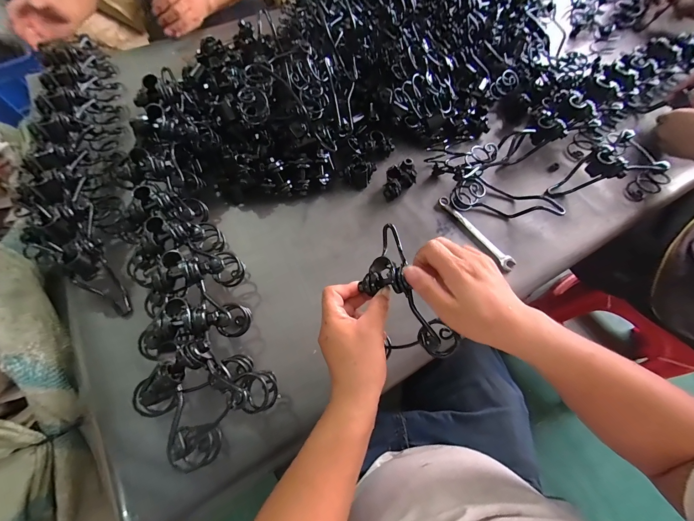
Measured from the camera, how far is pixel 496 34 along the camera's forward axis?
0.696 metres

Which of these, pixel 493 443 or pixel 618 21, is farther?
pixel 618 21

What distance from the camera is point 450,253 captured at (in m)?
0.326

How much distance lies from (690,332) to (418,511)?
0.780 meters

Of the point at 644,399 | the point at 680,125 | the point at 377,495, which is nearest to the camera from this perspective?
the point at 644,399

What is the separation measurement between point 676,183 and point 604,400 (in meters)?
0.580

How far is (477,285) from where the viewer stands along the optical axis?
1.004ft

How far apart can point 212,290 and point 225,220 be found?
12.7cm

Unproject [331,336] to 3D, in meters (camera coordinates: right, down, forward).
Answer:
(-0.017, 0.081, 0.330)

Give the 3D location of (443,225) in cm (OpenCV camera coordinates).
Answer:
(16.6, -6.1, 52.8)

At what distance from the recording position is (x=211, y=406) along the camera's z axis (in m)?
0.409

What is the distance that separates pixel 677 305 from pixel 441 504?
73.4cm

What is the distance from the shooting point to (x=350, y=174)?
0.548 meters

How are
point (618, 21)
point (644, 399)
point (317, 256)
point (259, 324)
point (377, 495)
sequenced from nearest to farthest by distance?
point (644, 399) → point (377, 495) → point (259, 324) → point (317, 256) → point (618, 21)

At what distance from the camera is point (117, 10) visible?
1324 mm

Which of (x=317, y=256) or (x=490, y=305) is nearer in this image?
(x=490, y=305)

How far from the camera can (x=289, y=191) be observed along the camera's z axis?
537mm

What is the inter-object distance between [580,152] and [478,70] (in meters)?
0.271

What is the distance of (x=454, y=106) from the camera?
0.611 meters

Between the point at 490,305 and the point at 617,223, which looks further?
the point at 617,223

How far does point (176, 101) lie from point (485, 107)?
564 millimetres

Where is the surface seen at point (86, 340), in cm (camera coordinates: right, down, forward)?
(-36.9, 11.3, 43.4)

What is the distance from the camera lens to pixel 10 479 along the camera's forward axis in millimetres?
407
